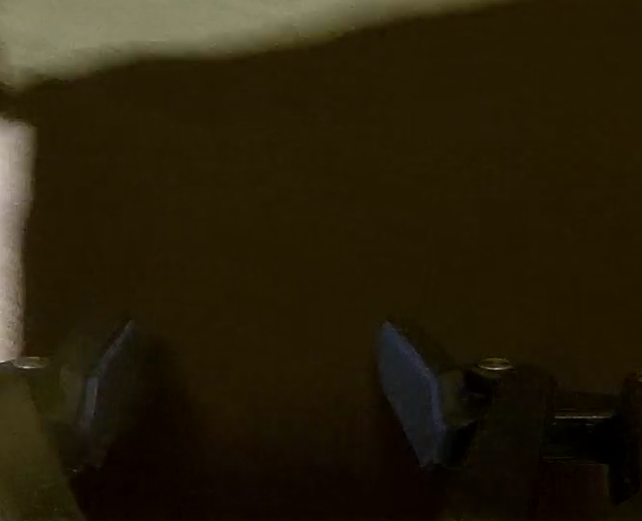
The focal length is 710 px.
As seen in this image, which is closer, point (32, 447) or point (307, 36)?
point (32, 447)

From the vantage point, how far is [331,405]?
0.129 m

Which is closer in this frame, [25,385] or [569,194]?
[25,385]

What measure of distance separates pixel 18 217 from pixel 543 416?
0.127m

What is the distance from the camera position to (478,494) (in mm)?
70

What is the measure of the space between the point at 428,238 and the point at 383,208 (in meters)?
0.011

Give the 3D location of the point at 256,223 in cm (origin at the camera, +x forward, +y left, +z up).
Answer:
(14.9, 1.4, 0.8)

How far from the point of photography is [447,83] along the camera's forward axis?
148mm

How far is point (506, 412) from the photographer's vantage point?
0.081 metres

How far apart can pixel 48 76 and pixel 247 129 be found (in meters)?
0.055

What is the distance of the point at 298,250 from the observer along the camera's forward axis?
14.7 centimetres

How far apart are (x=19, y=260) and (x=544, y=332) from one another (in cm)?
11.7

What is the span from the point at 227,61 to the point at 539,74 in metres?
0.070

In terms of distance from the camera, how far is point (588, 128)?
0.141 m

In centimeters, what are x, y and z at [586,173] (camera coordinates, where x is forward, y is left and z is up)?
(14.0, -5.6, 1.7)

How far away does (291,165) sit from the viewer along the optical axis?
0.151m

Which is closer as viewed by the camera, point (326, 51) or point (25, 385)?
point (25, 385)

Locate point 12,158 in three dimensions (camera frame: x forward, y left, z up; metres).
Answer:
(0.160, 0.075, 0.024)

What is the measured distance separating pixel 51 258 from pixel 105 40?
0.055 meters

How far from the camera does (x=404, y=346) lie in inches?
4.29

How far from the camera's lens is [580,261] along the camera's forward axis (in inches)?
5.45
